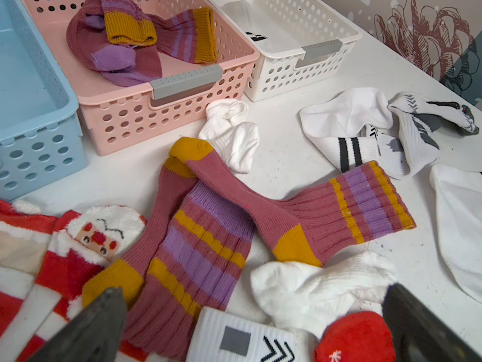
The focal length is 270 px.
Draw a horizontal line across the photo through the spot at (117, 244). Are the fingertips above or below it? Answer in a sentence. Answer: In the photo, the fingertips are below the spot at (117, 244).
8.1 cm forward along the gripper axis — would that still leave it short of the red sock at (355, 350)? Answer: No
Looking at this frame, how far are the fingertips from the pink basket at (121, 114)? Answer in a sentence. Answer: The Euclidean distance from the gripper fingertips to the pink basket is 22.8 cm.
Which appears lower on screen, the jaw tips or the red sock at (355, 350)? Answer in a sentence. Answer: In the image, the red sock at (355, 350) appears lower than the jaw tips.
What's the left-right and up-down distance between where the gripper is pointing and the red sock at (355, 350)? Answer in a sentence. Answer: Depth aside, aligning with the red sock at (355, 350) needs a move of 8.5 cm right and 15.2 cm down.
